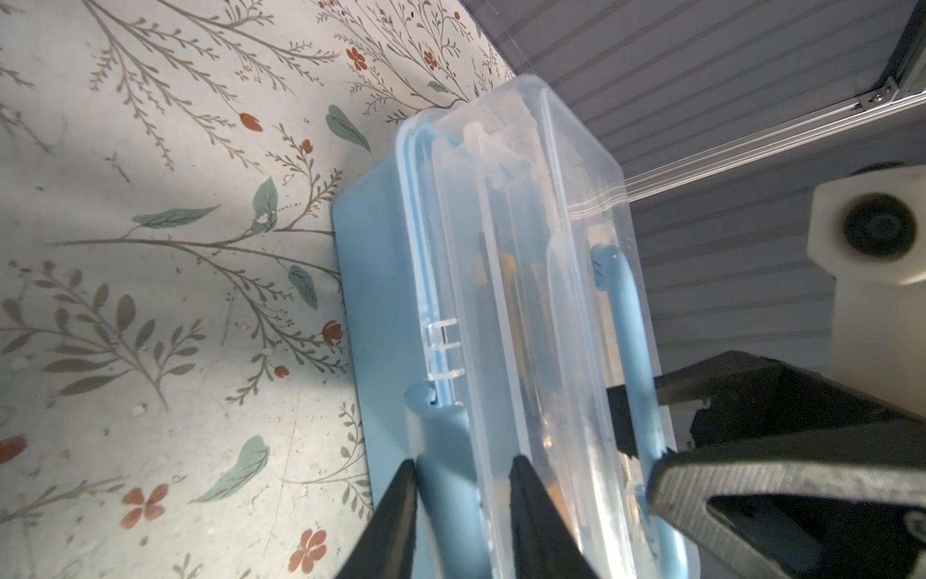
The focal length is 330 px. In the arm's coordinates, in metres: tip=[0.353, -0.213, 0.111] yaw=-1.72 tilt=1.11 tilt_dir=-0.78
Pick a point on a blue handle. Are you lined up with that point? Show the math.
Blue handle: at (631, 310)
Where the gripper would land if lowered straight down: (460, 478)
Gap right in the image ~ 0.040 m
Gap up in the image ~ 0.048 m
Image right, in the arm's axes = (cos(yaw), sin(yaw)) = (cos(-1.72), sin(-1.72)) = (-0.149, -0.989)
Image up, in the arm's axes = (-sin(yaw), cos(yaw)) = (0.989, -0.149)
Move = gap right * image right + gap up * image up = 0.040 * (-0.149, -0.989) + 0.048 * (0.989, -0.149) = (0.042, -0.047) m
Goal = tip + move = (0.353, -0.213) + (0.042, -0.047) = (0.395, -0.260) m
Length of the move = sqrt(0.042**2 + (-0.047)**2) = 0.063 m
Lined up (within 0.02 m)? 0.063 >= 0.02, so no
